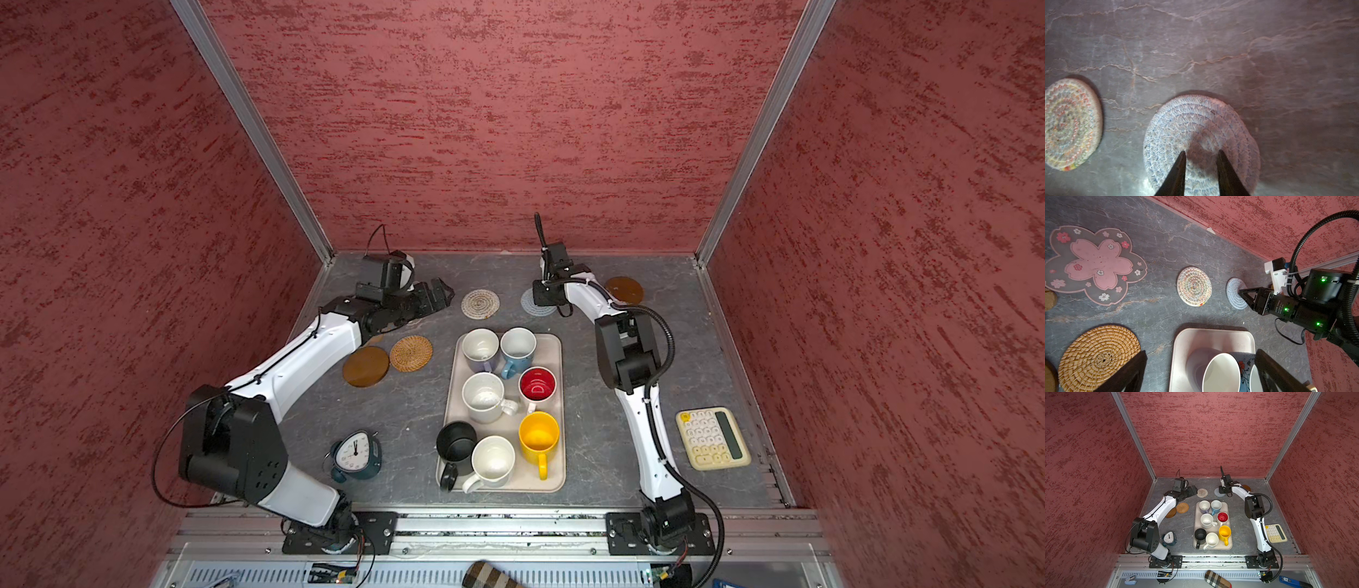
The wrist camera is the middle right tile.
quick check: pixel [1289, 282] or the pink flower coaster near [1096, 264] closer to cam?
pink flower coaster near [1096, 264]

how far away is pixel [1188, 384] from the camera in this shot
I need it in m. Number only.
0.249

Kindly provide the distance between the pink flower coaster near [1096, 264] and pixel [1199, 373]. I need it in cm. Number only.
27.2

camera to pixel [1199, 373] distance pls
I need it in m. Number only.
0.196

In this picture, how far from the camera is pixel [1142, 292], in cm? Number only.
24.3

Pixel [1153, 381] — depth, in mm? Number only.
222

